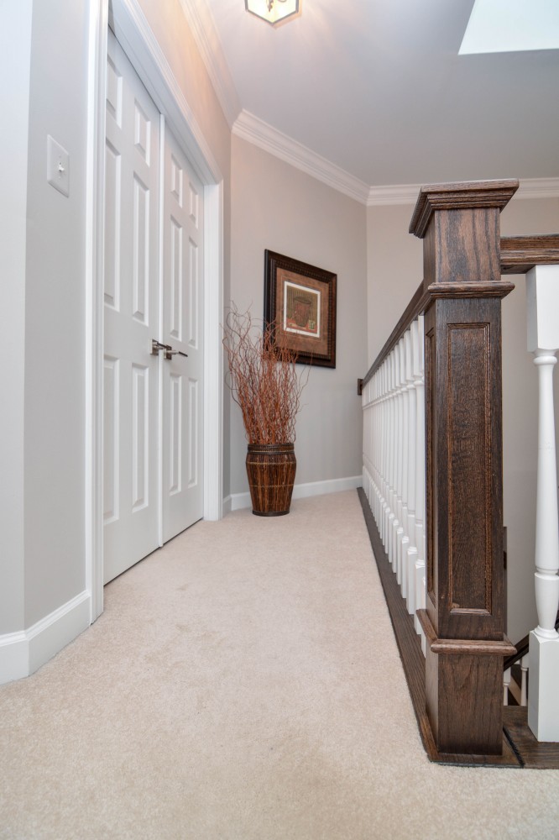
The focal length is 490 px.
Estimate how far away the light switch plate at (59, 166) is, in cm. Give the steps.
Edge pixels: (48, 135), (67, 196)
True span ≈ 15.3 cm
Span in the image = √((67 - 48)² + (196 - 135)²) = 64 px
Distance = focal length · true span / span in the image = 490 · 15.3 / 64 = 117.1 cm
